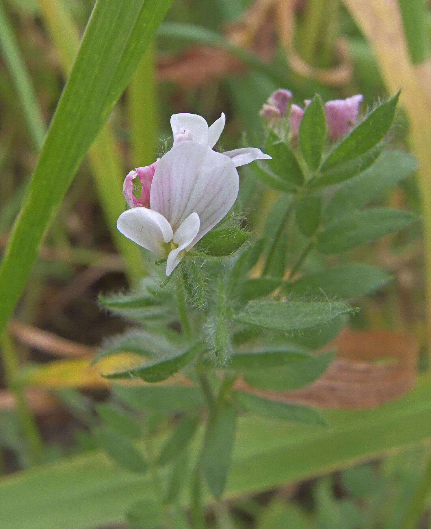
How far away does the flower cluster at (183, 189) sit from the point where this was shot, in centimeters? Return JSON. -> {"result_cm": 8.9}
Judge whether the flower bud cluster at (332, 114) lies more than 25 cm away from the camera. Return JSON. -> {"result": false}
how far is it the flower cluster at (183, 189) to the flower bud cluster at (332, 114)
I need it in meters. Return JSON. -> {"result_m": 0.025}
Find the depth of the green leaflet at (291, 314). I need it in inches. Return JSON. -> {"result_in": 3.6}
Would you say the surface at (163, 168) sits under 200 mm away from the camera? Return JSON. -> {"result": true}
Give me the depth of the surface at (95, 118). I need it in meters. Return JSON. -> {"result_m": 0.111}
